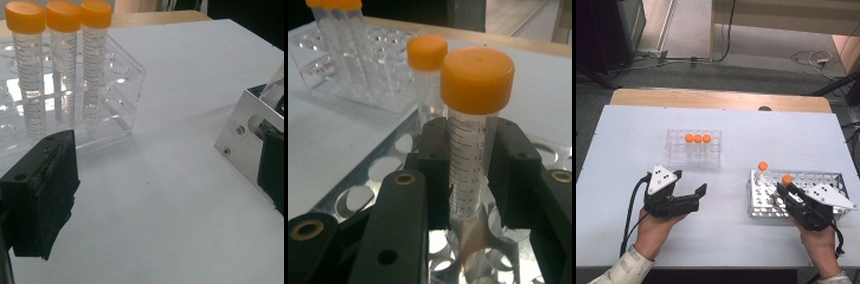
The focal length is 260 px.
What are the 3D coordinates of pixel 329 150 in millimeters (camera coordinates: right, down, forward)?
(-101, 9, 269)

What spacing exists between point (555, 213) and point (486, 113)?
3.1 centimetres

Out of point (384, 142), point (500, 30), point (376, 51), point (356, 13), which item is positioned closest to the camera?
point (384, 142)

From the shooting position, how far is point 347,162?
25.3cm

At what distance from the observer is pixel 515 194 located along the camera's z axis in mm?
77

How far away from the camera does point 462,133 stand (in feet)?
0.245

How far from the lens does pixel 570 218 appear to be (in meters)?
0.055

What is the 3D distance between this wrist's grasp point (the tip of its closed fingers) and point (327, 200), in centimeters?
7.4

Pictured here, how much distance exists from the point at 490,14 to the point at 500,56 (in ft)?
9.683

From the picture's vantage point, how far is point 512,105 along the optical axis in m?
0.294

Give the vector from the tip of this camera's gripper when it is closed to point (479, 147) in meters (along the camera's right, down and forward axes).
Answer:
(-0.002, -0.007, -0.033)

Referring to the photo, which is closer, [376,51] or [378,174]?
[378,174]

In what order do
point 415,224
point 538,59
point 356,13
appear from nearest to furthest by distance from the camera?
point 415,224
point 356,13
point 538,59

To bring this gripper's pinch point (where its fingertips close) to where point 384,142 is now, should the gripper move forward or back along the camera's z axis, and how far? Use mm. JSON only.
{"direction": "forward", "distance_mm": 46}

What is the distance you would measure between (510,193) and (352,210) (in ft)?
0.262

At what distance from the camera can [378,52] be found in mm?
270

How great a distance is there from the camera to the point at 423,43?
129 mm

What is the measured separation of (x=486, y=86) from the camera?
62mm

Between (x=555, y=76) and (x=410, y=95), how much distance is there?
0.196 m

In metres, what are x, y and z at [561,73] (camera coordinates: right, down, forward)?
(0.179, -0.093, 0.335)

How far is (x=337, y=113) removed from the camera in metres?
0.317

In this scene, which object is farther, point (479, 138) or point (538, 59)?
point (538, 59)

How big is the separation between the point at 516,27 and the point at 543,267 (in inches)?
103.47

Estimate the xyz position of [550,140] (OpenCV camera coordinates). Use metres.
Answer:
(0.119, -0.002, 0.246)

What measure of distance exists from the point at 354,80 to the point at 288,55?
0.771 feet

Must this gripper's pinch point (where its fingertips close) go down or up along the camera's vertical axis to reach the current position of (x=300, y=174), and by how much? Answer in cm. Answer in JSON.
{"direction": "down", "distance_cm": 2.2}
